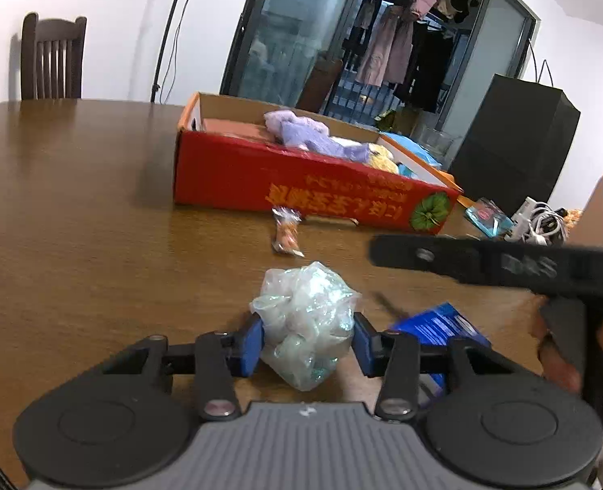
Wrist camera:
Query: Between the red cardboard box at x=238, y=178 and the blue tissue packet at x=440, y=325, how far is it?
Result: Approximately 199 millimeters
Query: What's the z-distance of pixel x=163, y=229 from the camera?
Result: Approximately 224 millimeters
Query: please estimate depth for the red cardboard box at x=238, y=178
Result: Approximately 254 millimeters
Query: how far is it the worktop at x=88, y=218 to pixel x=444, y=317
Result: Approximately 285 millimeters
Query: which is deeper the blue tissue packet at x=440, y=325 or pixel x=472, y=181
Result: Pixel x=472, y=181
